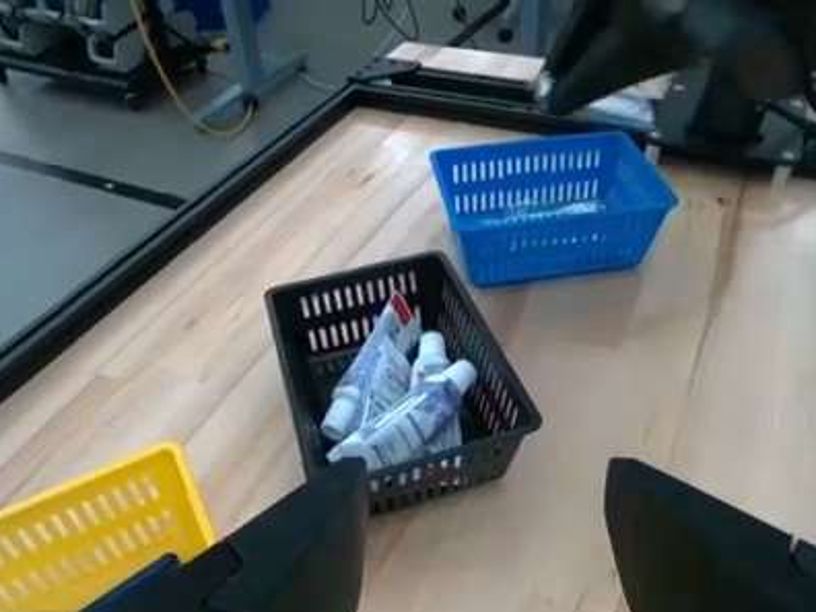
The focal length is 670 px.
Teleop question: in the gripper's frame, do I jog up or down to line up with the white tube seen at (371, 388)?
down
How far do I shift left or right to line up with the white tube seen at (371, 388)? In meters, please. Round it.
left by 0.04m
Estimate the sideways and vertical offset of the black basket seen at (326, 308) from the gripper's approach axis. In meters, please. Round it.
left by 0.07m and down by 0.04m
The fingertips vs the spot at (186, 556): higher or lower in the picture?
higher
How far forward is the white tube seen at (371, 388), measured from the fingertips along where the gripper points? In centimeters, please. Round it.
approximately 25cm
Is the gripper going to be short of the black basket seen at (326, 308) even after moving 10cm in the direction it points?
yes
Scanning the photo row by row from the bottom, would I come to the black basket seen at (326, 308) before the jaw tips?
no
